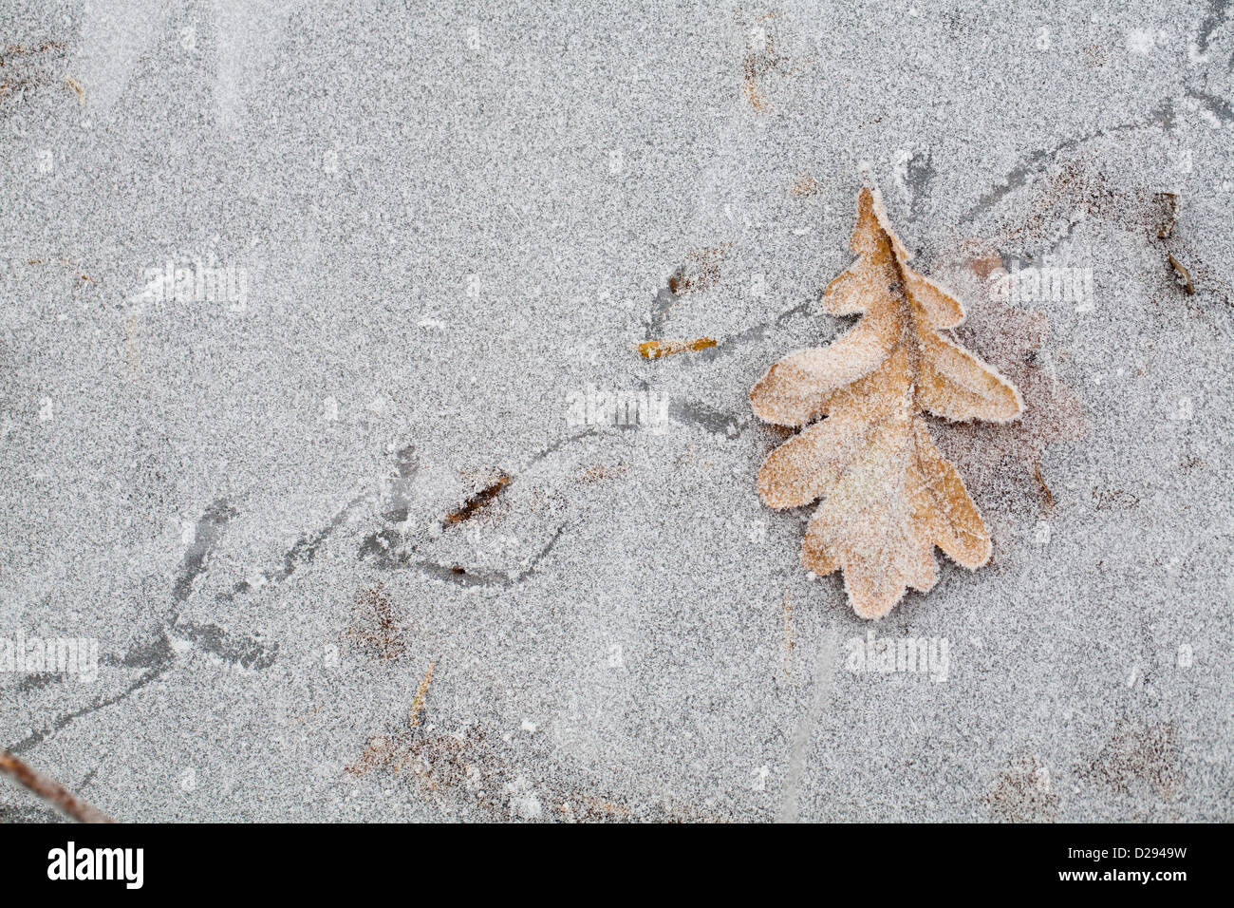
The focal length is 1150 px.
[request] Guess the length of the brown plant debris near [880, 425]. (in inches)
[reply] 3.9 inches
[request] Tell me if the brown plant debris near [880, 425] would slide into a 1 inch opening without touching the sides. Answer yes or no.
[reply] no
[request] Looking at this photo, what's the depth of the brown plant debris near [880, 425], in inches?
[reply] 10.9 inches
